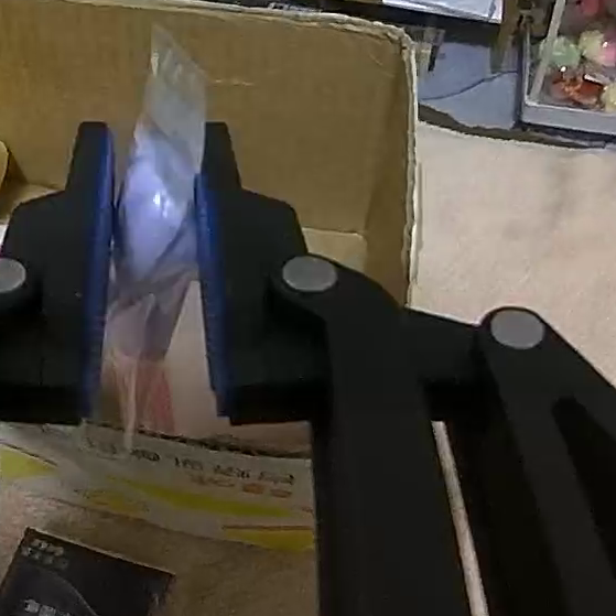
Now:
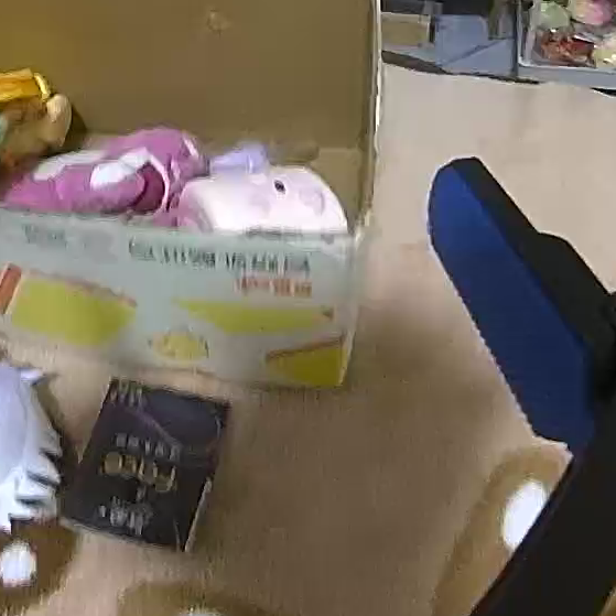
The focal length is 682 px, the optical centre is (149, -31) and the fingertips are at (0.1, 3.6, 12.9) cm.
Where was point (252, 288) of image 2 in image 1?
[212, 484]
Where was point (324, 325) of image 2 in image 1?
[302, 516]
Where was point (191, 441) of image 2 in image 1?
out of view
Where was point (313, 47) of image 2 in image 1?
[320, 110]
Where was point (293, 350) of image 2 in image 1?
[258, 527]
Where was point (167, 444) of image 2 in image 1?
out of view
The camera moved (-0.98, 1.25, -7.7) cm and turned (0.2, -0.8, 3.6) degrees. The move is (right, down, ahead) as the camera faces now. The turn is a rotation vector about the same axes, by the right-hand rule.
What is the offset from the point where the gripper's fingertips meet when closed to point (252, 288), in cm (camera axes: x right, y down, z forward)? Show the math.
In image 1: (212, 484)
Lens distortion: too large to triangulate
Depth by eye ≈ 19.6 cm
Right of the camera ≈ 3.2 cm
Down from the camera ≈ 10.0 cm
Offset = (right, down, depth) − fingertips = (3.2, 10.0, 19.6) − (0.1, 3.6, 12.9) = (3.1, 6.4, 6.7) cm
Is that point where the fingertips would close? no
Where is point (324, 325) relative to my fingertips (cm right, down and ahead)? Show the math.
In image 1: (302, 516)
Lens distortion: too large to triangulate
Depth by eye ≈ 20.0 cm
Right of the camera ≈ 5.8 cm
Down from the camera ≈ 11.9 cm
Offset = (right, down, depth) − fingertips = (5.8, 11.9, 20.0) − (0.1, 3.6, 12.9) = (5.7, 8.3, 7.1) cm
Is that point where the fingertips would close? no
